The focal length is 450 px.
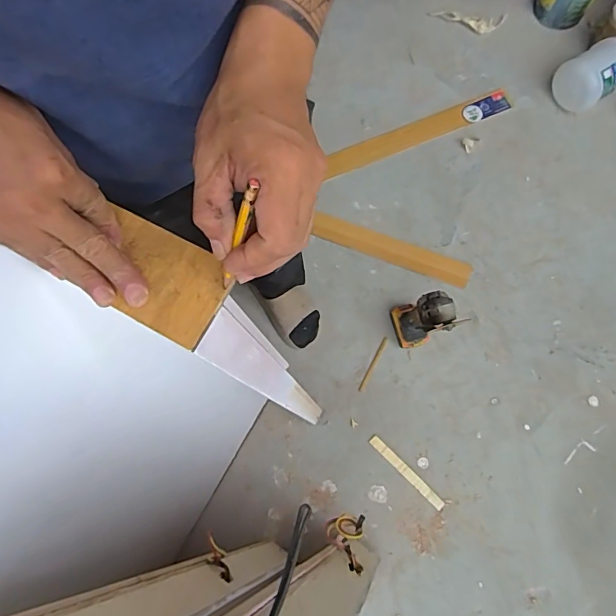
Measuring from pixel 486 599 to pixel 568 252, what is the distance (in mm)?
943

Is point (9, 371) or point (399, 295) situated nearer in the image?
point (9, 371)

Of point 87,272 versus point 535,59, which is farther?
point 535,59

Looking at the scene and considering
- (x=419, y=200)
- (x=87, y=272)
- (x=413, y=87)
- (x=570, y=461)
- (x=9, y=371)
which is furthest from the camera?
(x=413, y=87)

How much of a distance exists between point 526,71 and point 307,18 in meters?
1.532

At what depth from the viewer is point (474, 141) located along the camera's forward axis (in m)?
1.412

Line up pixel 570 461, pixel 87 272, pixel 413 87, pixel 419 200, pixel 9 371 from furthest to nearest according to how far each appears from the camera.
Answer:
pixel 413 87
pixel 419 200
pixel 570 461
pixel 9 371
pixel 87 272

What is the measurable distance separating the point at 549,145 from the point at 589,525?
3.572 feet

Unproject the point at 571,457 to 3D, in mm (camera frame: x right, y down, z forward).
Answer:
(676, 384, 1153)

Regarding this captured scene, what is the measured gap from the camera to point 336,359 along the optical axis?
48.27 inches

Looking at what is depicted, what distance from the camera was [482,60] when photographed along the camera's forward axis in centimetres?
147.6

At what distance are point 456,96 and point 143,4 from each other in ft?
4.744

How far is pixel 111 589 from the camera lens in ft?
1.708

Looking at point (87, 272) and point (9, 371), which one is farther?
point (9, 371)

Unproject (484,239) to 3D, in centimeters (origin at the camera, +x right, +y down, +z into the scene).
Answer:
(51.8, -20.3, 132.2)

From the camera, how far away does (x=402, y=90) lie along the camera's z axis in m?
1.477

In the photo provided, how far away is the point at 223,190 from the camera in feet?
0.930

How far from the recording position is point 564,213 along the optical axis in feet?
4.429

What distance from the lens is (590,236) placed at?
1335 millimetres

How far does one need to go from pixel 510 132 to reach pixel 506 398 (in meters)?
0.827

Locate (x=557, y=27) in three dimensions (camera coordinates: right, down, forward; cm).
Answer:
(82.7, -93.0, 148.8)

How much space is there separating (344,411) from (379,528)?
0.292m

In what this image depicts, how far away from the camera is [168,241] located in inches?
13.73
